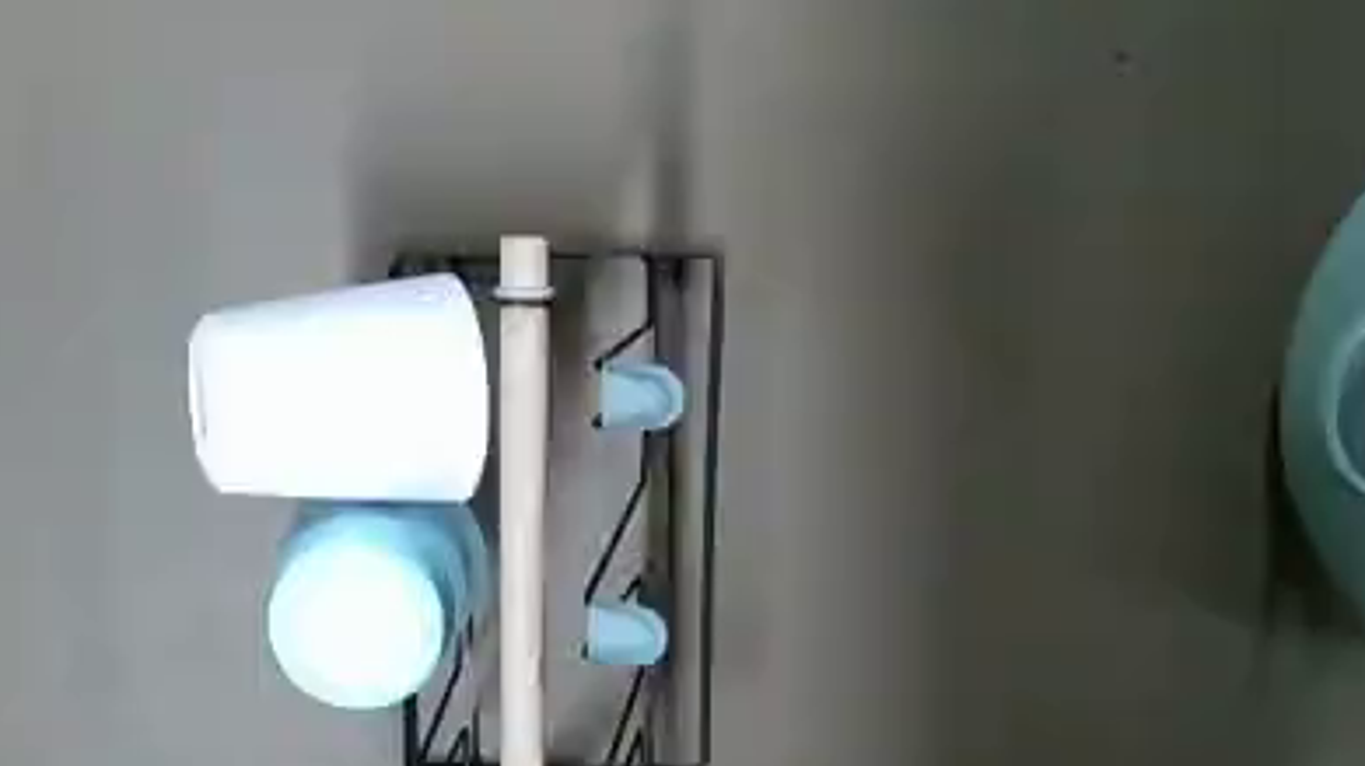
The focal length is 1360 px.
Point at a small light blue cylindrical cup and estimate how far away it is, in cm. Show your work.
Pixel: (379, 585)
Opposite edges: (378, 505), (378, 708)
Span in pixels = 708 − 505 = 203 px
True span ≈ 6.5 cm
Depth = focal length × true span / span in pixels = 1360 × 6.5 / 203 = 43.5 cm
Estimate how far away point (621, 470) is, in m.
0.569
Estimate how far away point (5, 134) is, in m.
0.560
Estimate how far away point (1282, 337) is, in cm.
53.8
